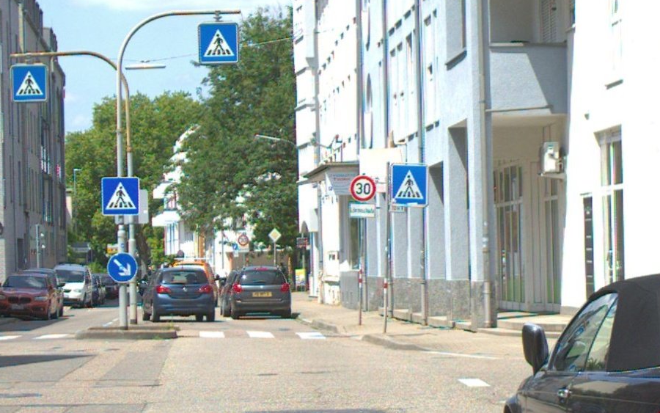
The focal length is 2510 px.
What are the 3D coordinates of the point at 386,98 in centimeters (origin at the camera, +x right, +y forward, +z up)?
(155, 6991, 296)

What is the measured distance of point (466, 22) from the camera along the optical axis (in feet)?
165

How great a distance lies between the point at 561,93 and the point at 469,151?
4.48 meters

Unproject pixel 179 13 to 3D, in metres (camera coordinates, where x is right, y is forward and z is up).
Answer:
(-3.00, 50.04, 3.81)

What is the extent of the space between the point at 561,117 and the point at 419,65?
42.2 ft

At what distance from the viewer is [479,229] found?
49.8 m

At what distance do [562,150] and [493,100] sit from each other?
459 cm

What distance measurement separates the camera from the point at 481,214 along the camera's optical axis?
49814 millimetres

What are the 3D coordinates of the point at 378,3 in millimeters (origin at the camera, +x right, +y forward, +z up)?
(1385, 72222, 5769)

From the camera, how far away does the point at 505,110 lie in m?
45.8

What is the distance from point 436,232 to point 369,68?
730 inches

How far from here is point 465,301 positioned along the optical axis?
5380 centimetres

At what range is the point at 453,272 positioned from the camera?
53.8 m

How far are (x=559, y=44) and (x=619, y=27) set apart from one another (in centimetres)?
295

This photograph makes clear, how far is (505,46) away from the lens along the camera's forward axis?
45835 mm

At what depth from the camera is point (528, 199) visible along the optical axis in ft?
175

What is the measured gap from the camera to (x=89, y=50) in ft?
184

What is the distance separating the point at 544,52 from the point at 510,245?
3531 mm
